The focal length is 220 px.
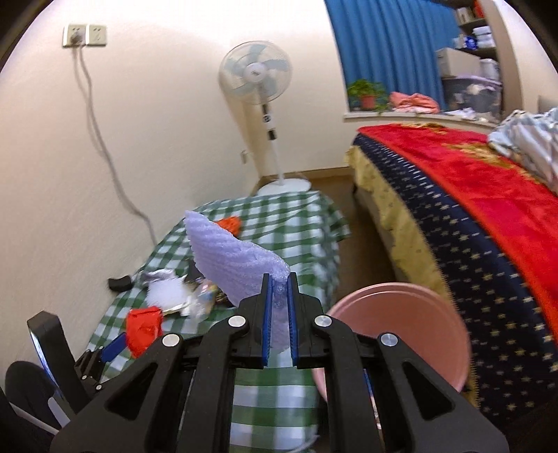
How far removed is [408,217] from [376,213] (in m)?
0.346

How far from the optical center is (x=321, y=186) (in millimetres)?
1555

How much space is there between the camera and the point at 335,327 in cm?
7.2

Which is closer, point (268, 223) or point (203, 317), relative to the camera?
point (203, 317)

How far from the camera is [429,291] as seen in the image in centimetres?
28.9

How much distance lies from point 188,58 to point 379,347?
114.7 cm

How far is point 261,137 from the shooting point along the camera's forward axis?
154.3 centimetres

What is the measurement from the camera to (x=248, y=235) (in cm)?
53.5

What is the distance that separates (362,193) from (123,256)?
1020 mm

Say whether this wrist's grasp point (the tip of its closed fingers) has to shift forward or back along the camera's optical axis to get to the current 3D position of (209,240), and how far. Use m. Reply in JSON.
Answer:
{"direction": "forward", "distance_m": 0.034}

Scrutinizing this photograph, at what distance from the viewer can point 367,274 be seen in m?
0.795

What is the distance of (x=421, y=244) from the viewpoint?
38.2 cm

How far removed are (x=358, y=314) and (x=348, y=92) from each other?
1718 millimetres

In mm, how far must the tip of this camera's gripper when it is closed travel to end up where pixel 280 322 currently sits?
25

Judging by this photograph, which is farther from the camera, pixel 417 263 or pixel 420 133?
pixel 420 133

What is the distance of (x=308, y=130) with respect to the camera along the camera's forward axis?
1.473 m

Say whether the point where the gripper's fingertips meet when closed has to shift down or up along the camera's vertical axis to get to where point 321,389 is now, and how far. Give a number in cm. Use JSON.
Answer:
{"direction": "down", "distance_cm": 16.1}

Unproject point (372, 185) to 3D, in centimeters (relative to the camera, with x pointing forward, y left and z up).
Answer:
(78.4, -37.3, 17.4)

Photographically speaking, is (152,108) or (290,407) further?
(152,108)

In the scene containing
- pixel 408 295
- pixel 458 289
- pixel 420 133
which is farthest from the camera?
pixel 420 133

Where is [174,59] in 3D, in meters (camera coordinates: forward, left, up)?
(0.605, 0.434, 0.710)

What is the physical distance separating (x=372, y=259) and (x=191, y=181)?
819 millimetres

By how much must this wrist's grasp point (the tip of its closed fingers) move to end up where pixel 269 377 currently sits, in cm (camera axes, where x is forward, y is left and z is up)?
(9.5, 1.2, -15.2)

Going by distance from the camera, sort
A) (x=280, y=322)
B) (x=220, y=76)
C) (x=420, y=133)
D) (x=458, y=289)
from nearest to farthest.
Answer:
(x=280, y=322) < (x=458, y=289) < (x=420, y=133) < (x=220, y=76)

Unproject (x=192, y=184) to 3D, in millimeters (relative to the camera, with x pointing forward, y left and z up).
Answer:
(796, 343, 177)

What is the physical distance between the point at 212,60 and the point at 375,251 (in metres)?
1.371

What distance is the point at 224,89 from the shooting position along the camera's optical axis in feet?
3.576
